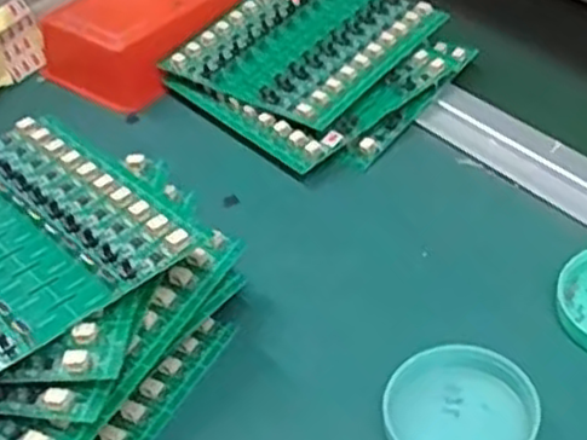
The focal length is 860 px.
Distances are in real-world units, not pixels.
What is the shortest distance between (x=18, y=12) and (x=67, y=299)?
31.4 cm

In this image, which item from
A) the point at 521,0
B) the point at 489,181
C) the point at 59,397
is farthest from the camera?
the point at 521,0

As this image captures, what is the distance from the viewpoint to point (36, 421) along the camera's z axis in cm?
33.7

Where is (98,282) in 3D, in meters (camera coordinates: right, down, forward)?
(-0.078, 0.025, 0.354)

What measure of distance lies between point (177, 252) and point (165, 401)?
0.07 metres

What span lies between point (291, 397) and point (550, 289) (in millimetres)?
137

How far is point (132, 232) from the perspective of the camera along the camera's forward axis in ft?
1.24

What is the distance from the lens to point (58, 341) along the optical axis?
0.34 m

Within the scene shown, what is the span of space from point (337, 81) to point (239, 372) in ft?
0.67

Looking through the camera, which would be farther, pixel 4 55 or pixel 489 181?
pixel 4 55

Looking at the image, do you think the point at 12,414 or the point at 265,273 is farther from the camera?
the point at 265,273

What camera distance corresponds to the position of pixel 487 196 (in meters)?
0.48

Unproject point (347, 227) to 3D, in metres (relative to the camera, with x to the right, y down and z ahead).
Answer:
(0.030, 0.004, 0.462)

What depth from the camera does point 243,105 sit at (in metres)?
0.53

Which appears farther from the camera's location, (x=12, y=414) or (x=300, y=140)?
(x=300, y=140)

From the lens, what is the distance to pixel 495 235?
0.45 meters

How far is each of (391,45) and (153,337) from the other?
10.45 inches

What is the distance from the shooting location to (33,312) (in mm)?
349

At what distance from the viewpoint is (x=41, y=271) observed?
1.201 feet

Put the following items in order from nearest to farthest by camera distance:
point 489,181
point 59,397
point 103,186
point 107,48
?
point 59,397 → point 103,186 → point 489,181 → point 107,48

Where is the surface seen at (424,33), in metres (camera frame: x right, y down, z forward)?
(0.085, -0.121, 0.554)

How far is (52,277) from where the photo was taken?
36.3 centimetres

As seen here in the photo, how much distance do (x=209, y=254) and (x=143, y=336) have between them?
0.176 ft
